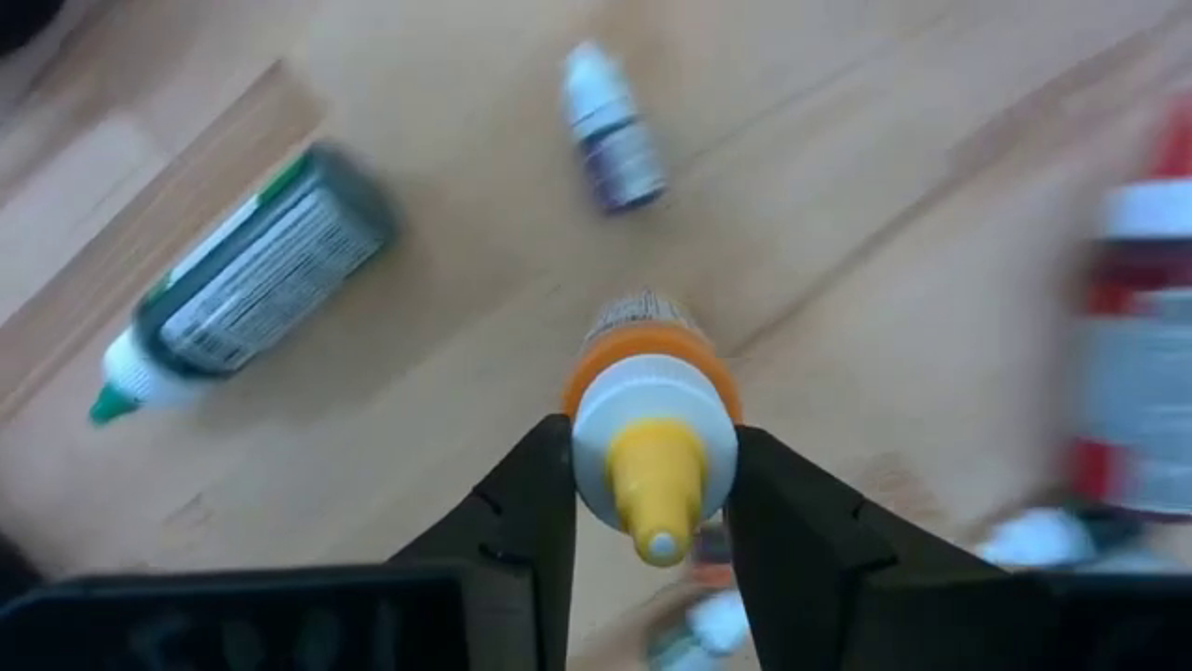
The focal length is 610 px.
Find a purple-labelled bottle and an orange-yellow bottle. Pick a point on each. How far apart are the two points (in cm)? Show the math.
Purple-labelled bottle: at (623, 166), depth ≈ 17.1 cm
Orange-yellow bottle: at (652, 401), depth ≈ 9.4 cm
Offset in the image plane ≈ 5.9 cm
Depth offset = 17.1 − 9.4 = 7.7 cm
Straight-line distance = √(offset in the image plane² + depth offset²) = √(5.9² + 7.7²) = 9.7 cm
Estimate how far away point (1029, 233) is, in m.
0.186
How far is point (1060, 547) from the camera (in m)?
0.190
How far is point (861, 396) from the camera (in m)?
0.199
